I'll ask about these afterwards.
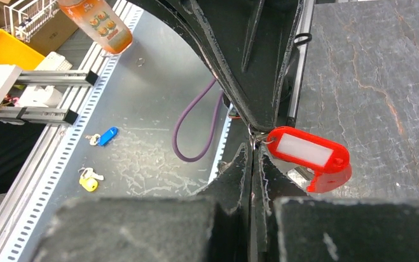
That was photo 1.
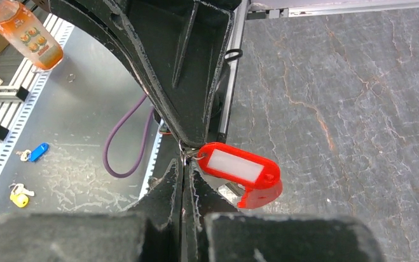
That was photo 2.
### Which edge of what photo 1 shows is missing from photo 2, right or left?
left

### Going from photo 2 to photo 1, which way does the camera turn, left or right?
left

